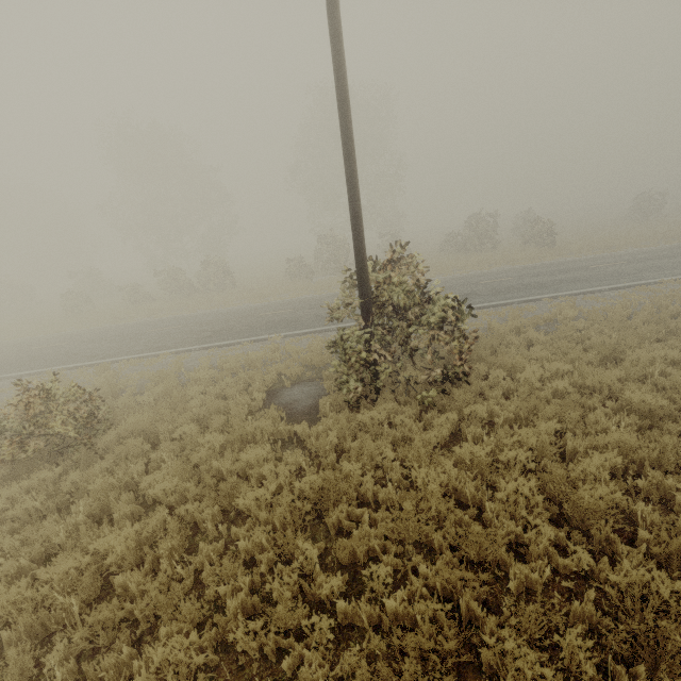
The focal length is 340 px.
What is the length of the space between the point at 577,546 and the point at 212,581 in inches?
190

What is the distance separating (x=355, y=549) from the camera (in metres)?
4.75

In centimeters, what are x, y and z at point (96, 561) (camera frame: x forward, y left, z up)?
(518, 371, -336)

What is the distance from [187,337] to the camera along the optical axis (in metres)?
15.6

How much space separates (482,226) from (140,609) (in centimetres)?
3042

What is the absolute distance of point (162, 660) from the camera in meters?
3.79

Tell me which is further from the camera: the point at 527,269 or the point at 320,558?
the point at 527,269

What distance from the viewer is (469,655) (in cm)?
358

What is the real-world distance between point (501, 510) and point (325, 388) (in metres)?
5.85

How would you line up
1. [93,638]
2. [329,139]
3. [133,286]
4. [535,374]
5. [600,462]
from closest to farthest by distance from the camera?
[93,638]
[600,462]
[535,374]
[133,286]
[329,139]

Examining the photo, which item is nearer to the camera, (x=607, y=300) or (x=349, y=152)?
(x=349, y=152)

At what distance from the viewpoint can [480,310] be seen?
14266 millimetres

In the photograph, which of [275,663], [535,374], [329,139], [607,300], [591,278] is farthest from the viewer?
[329,139]

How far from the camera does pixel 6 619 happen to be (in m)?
4.68

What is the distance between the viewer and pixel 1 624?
4.53 metres

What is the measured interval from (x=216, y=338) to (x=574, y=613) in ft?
46.2

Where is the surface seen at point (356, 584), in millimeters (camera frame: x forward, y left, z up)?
(4516, -219, -3239)

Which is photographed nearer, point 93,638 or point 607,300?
point 93,638

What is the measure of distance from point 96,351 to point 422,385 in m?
14.9

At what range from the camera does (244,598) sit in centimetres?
423

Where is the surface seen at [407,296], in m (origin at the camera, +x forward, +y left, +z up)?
(7.92, -1.55, 1.03)

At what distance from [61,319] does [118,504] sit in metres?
25.6
